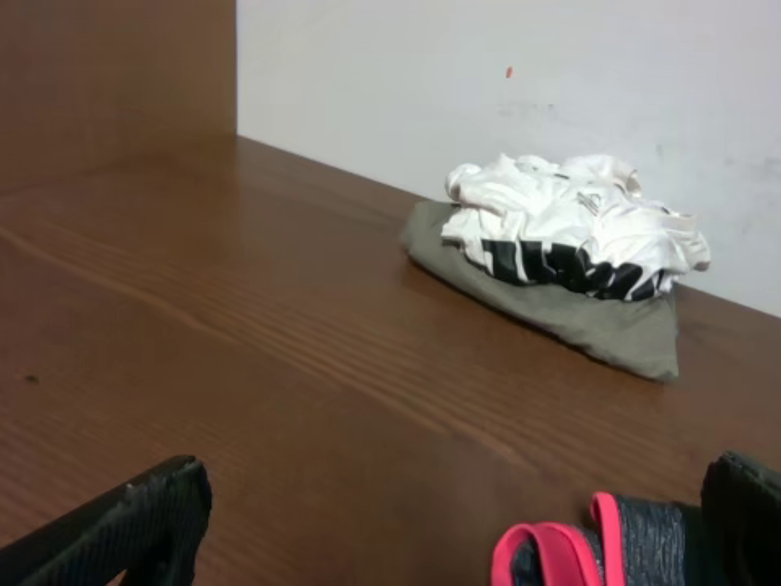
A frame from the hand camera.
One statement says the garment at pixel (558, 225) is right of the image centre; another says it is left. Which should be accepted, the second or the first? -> the first
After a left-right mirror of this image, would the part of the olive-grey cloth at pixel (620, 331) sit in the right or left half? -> left
